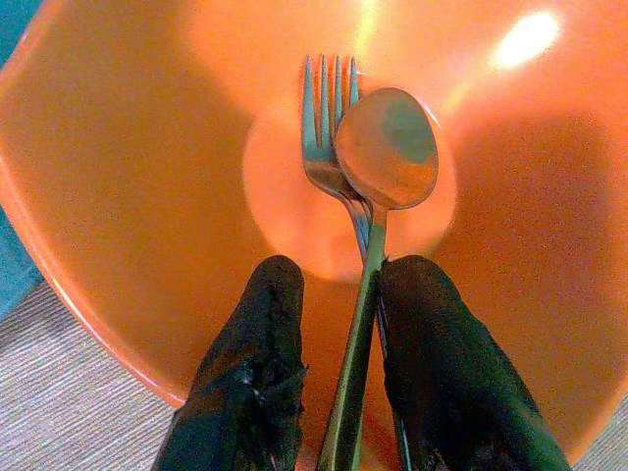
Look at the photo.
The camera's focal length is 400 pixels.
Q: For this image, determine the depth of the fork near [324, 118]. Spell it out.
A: Fourteen centimetres.
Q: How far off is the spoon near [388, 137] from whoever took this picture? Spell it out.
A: Fourteen centimetres.
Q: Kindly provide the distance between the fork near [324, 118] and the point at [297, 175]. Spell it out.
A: Two centimetres.
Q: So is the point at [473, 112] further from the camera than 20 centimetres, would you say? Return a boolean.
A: False
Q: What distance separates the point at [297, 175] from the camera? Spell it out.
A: Fourteen centimetres.
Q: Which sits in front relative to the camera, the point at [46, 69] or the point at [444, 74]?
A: The point at [46, 69].
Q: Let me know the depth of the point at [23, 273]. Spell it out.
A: Ten centimetres.
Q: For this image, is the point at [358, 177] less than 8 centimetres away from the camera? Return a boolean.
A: False
